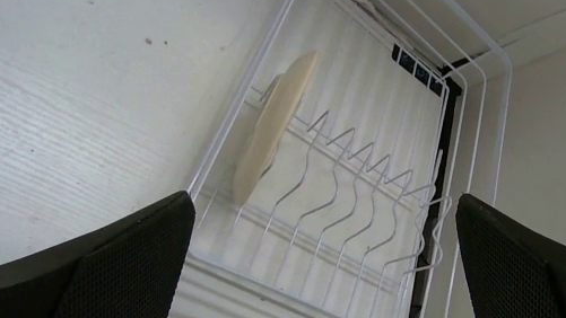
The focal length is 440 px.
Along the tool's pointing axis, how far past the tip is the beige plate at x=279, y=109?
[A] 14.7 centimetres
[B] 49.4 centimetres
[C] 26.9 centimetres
A
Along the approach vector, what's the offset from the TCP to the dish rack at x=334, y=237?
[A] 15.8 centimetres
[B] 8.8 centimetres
A
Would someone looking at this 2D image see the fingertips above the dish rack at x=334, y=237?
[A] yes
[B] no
A
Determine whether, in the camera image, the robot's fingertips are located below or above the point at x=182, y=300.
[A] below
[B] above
B
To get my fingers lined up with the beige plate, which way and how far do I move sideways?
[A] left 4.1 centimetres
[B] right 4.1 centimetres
A
